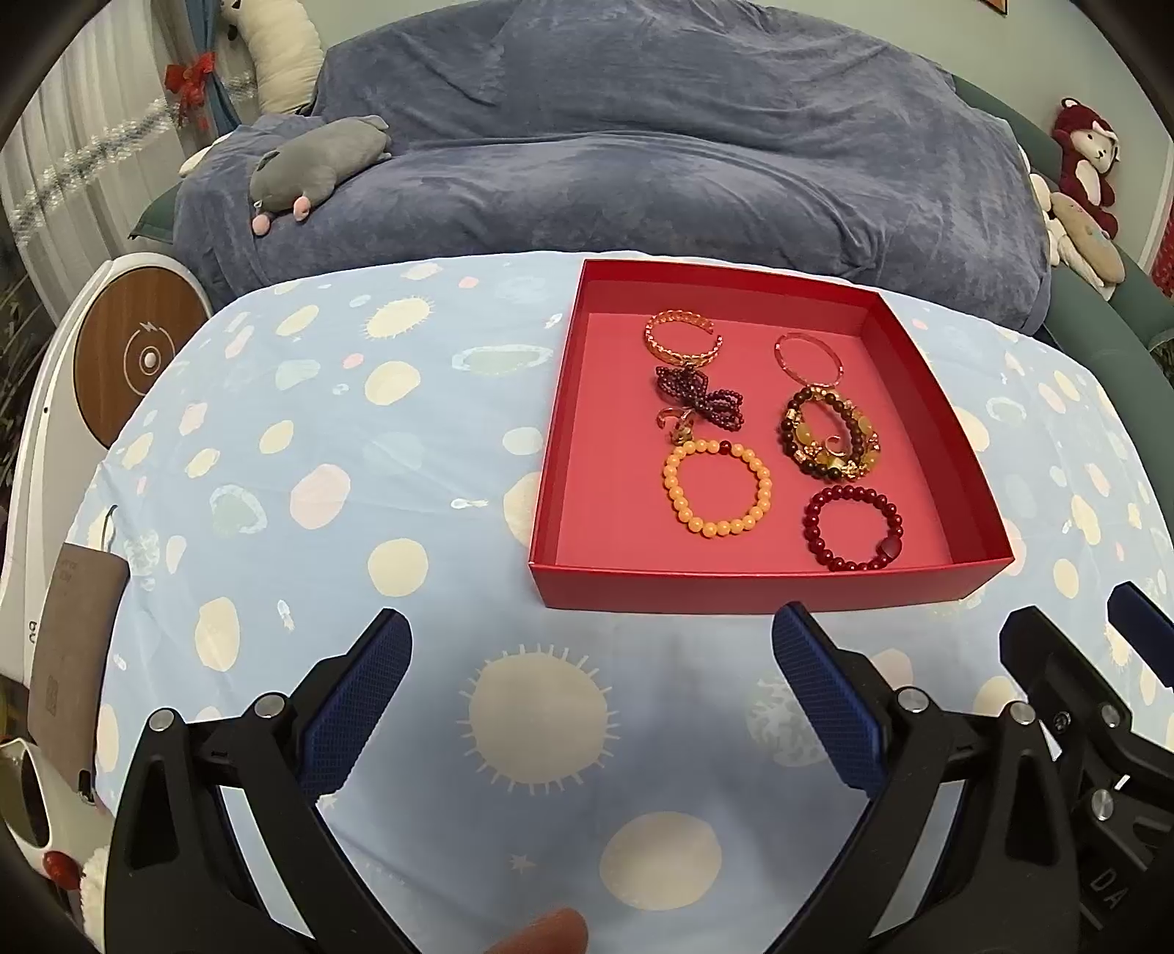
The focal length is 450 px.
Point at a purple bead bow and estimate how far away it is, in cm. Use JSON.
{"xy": [687, 385], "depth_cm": 27.9}
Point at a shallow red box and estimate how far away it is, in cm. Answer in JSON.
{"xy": [613, 548], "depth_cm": 22.3}
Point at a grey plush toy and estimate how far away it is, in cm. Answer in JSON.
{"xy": [295, 177], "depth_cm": 69.4}
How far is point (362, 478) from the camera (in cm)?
25.6
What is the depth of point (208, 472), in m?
0.27
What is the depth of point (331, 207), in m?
0.75
